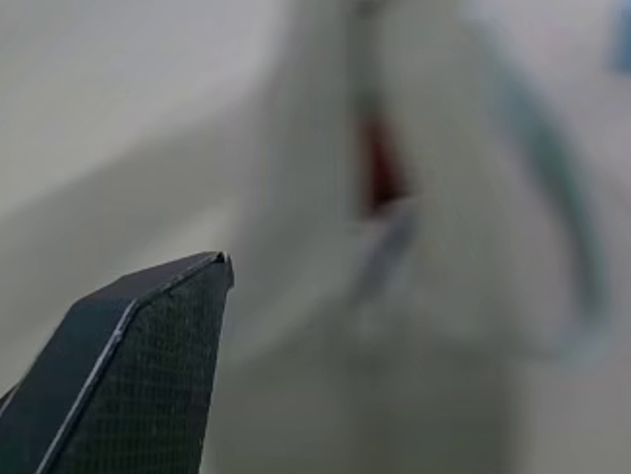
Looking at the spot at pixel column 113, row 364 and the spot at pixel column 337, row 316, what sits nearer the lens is the spot at pixel column 113, row 364.
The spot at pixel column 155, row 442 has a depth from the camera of 7.8 cm.
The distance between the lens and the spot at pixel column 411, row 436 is 19.8 cm.
